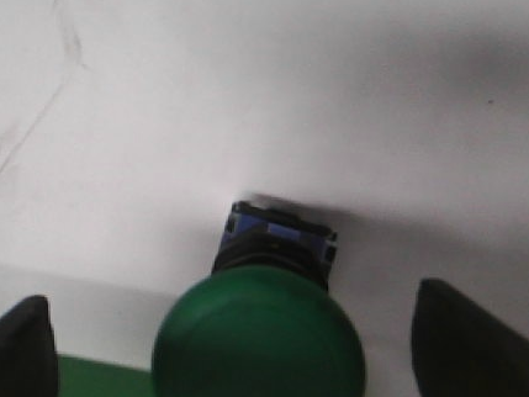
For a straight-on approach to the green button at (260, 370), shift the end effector 0.3 cm to the right and 0.1 cm down.
